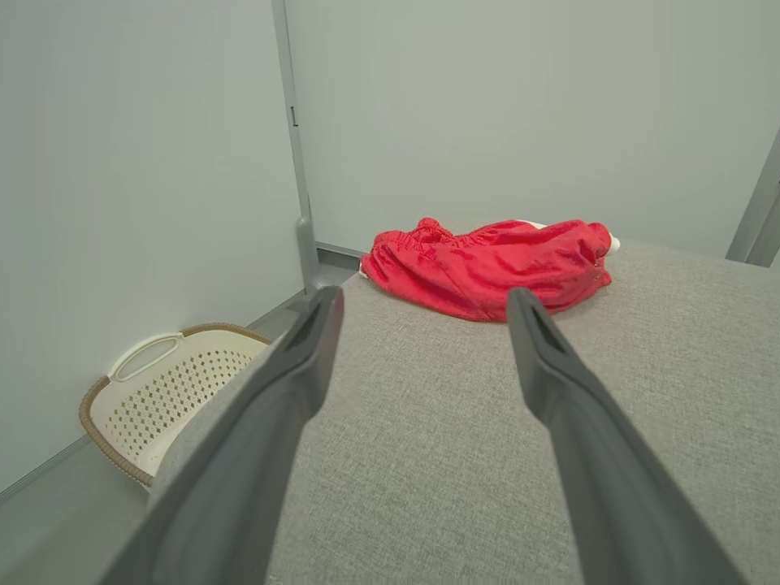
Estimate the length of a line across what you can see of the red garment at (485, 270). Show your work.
Physical size ≈ 23.1 cm
Edge pixels: (361, 268), (607, 272)
Size in the image = √((607 − 361)² + (272 − 268)²) = 246 px
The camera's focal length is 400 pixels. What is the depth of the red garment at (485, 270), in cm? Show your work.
Distance from the camera = focal length × physical size / size in the image = 400 × 23.1 / 246 = 37.6 cm
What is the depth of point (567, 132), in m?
0.75
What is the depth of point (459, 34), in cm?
75.0
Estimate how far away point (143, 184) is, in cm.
55.0
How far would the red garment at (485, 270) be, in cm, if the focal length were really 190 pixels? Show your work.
Distance from the camera = focal length × physical size / size in the image = 190 × 23.1 / 246 = 17.8 cm
